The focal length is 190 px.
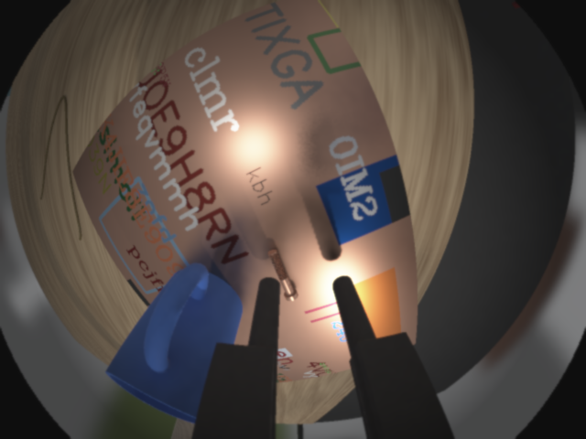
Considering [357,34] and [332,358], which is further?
[332,358]

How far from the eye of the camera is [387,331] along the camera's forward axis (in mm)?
153

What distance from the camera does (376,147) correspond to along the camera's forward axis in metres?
0.096

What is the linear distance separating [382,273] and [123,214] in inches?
7.97

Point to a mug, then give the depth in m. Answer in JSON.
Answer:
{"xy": [186, 344], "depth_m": 0.072}

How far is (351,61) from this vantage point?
78 mm

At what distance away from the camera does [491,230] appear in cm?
80.4

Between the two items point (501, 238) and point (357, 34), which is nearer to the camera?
point (357, 34)

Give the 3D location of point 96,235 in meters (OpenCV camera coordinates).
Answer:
(-0.191, 0.016, 0.119)

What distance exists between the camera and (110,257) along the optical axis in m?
0.127

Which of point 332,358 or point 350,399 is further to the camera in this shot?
point 350,399

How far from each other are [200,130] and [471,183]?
117.8 cm

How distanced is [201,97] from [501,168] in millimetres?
1467

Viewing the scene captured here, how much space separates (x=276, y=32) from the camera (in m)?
0.072

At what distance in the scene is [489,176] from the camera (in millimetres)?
684

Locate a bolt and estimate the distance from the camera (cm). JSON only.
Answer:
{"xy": [283, 276], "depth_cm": 11.7}

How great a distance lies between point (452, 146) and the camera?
3.64 inches

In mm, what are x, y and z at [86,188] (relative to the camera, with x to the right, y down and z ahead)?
(-187, -28, 102)

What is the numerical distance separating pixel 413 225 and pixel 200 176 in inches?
5.42
